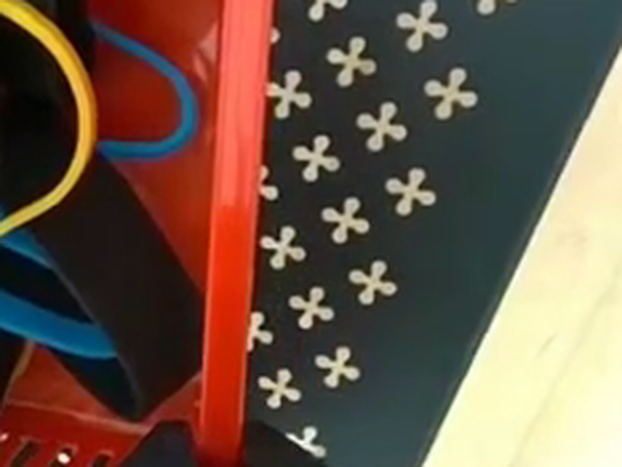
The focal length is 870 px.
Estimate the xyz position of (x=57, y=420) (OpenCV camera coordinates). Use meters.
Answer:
(-0.049, 0.036, 0.161)

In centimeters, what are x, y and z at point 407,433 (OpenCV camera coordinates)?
(1.6, 3.4, 15.1)

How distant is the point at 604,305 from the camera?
0.296 m

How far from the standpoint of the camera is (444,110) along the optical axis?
5.56 inches

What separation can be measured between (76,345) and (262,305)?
0.110 feet

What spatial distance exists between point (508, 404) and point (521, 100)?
0.186 meters

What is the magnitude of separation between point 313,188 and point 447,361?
36 mm

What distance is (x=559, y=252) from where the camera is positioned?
295mm

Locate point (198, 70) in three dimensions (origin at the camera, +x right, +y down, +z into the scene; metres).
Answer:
(-0.019, -0.027, 0.148)

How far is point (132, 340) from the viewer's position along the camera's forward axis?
133 millimetres

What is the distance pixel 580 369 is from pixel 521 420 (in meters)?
0.025

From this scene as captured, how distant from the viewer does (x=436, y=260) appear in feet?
0.477

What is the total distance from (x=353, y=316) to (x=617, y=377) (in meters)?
0.179

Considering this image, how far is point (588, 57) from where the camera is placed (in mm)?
137

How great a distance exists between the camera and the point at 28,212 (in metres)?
0.120

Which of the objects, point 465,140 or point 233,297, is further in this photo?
point 465,140

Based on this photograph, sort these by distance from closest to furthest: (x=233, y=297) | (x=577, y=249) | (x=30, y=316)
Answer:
(x=233, y=297)
(x=30, y=316)
(x=577, y=249)

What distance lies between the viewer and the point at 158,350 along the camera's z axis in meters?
0.137

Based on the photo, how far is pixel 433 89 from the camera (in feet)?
0.463

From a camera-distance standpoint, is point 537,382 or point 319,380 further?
point 537,382

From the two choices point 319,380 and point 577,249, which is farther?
point 577,249

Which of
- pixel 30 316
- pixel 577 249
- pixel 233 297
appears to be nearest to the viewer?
pixel 233 297
